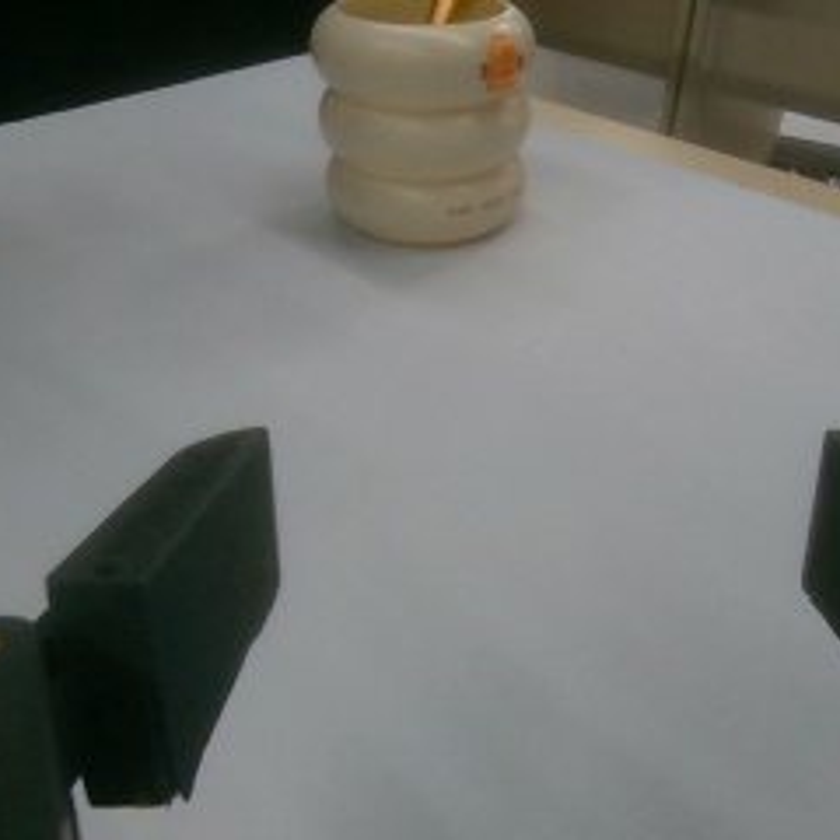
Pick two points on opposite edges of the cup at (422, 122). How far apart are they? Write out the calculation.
Real size ≈ 9.8 cm
Edge pixels: (320, 122), (526, 122)
Size in the image = 526 - 320 = 206 px
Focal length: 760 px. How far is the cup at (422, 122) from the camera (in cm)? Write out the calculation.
Depth = focal length × real size / size in the image = 760 × 9.8 / 206 = 36.2 cm
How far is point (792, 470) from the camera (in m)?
0.260
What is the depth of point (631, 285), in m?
0.355
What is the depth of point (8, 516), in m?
0.238
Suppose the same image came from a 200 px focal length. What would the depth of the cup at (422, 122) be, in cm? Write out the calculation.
Depth = focal length × real size / size in the image = 200 × 9.8 / 206 = 9.5 cm
